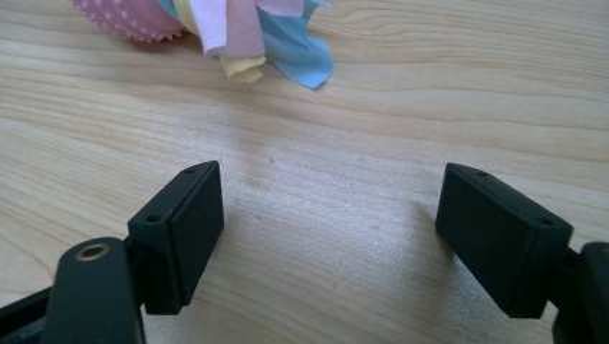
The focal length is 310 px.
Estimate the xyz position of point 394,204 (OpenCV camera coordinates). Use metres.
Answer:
(0.031, 0.011, 0.106)

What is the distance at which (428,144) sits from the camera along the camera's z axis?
0.117m

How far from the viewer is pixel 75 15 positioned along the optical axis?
0.505 ft

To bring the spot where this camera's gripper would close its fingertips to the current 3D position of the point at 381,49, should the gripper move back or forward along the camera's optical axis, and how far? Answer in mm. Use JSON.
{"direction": "forward", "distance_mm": 29}

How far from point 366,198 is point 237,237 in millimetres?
45

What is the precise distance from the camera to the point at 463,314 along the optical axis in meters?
0.089

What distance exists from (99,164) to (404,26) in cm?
14.5

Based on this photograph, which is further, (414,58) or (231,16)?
(414,58)

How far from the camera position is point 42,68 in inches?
5.39

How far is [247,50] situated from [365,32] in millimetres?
76

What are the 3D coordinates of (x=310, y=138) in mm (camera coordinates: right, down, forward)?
(3, -13, 118)

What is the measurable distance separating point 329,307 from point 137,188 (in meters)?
0.076

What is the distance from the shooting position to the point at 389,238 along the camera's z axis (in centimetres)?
10.0

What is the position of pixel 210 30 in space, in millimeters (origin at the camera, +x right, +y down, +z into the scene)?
(-25, -38, 83)

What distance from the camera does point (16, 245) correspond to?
3.93 inches

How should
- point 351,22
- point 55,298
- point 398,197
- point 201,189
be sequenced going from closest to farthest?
1. point 55,298
2. point 201,189
3. point 398,197
4. point 351,22

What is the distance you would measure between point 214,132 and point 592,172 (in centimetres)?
13.9

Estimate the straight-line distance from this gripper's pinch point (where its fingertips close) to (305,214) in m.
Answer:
0.013

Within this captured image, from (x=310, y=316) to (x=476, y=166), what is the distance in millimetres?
78

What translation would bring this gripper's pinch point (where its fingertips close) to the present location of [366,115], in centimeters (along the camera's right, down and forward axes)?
(1.6, -3.1, 1.1)

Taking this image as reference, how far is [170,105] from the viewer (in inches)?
4.98

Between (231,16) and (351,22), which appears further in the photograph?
(351,22)

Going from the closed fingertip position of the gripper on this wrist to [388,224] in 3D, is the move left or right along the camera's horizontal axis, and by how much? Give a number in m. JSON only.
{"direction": "right", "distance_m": 0.019}

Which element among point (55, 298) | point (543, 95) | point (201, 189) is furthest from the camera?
point (543, 95)

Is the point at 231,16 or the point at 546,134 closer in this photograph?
the point at 231,16

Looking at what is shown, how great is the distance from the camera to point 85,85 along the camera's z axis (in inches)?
5.19

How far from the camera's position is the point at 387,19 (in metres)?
0.151
